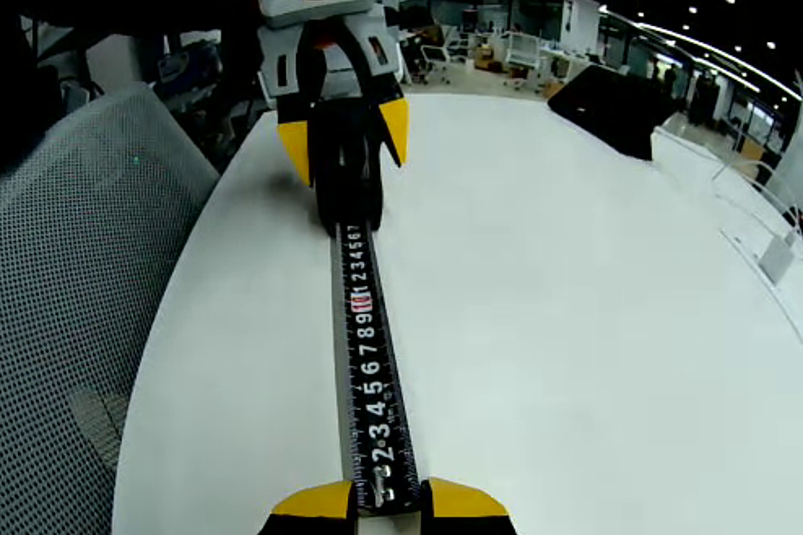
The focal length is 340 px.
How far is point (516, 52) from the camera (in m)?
2.723
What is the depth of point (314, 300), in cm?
19.2
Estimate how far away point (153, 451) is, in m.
0.129
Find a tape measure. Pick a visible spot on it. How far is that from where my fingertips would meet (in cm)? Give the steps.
Where the fingertips would meet: pixel (400, 469), depth ≈ 12.5 cm
Tape measure: pixel (384, 475), depth ≈ 11.8 cm
Ahead = object depth - fingertip depth = 11.8 - 12.5 = -0.7 cm
Right of the fingertips ≈ -0.6 cm
Down from the fingertips ≈ -0.1 cm
Total distance = √(ahead² + right² + down²) = √((-0.7)² + (-0.6)² + (-0.1)²) = 0.9 cm
